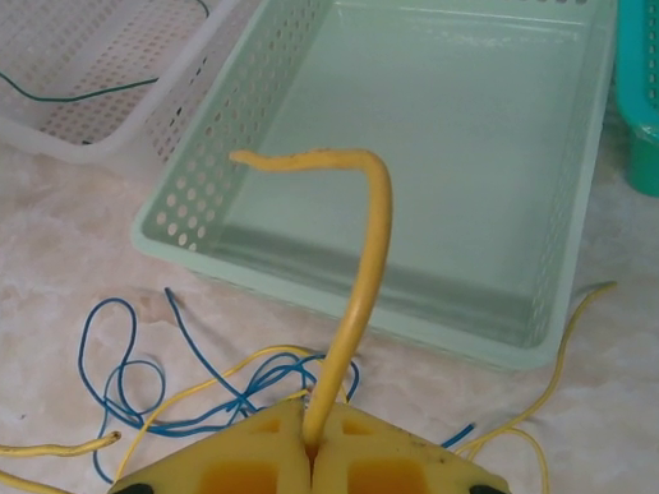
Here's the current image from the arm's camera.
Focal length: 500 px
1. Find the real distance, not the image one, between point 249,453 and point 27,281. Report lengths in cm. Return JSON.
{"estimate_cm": 41.9}
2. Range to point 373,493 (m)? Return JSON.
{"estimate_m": 0.073}
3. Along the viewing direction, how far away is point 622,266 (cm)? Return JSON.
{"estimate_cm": 33.2}
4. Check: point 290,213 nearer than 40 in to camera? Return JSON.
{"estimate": true}
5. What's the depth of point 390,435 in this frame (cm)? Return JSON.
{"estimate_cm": 7.7}
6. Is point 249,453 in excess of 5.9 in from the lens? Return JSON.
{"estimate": false}
